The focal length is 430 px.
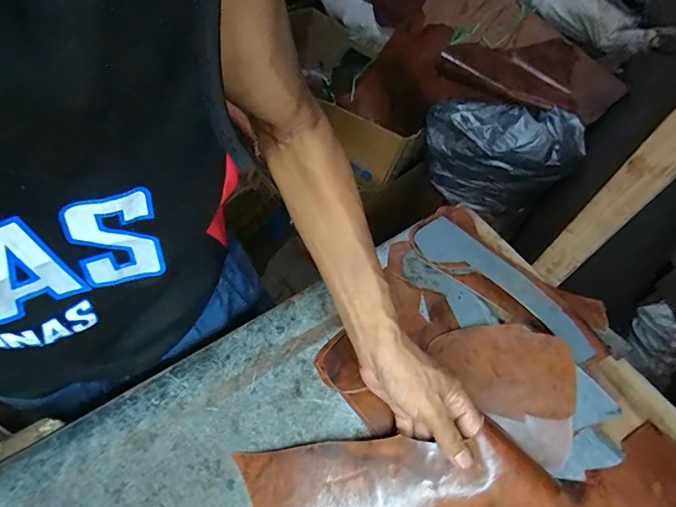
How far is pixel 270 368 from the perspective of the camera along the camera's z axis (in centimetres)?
46.0

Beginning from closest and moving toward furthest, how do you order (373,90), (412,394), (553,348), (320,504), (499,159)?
1. (412,394)
2. (320,504)
3. (553,348)
4. (499,159)
5. (373,90)

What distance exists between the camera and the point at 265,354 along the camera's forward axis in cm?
46.8

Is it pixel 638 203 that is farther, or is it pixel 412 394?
pixel 638 203

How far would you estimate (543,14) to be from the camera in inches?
49.00

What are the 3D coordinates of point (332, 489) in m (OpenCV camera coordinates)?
(-0.005, 0.221, 0.398)

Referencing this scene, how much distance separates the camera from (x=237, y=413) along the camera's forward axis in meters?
0.437

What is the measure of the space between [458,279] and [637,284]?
1010 mm

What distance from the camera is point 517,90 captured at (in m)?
1.149

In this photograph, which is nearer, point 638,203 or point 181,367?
point 638,203

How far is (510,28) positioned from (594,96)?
1.171ft

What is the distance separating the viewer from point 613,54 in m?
1.139

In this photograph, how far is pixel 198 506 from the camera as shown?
39.5 centimetres

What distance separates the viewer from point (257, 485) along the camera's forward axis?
0.403 metres

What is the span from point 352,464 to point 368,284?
0.172 m

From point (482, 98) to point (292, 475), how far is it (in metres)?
1.089

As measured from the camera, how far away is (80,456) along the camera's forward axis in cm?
40.6

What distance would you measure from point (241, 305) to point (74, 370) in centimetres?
20.7

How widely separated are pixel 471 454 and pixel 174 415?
0.288 m

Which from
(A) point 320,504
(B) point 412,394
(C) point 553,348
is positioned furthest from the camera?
(C) point 553,348

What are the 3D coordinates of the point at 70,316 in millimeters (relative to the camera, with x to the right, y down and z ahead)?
(-184, 43, 290)

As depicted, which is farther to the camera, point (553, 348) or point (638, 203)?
point (553, 348)

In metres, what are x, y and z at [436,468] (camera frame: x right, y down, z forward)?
(0.087, 0.191, 0.378)
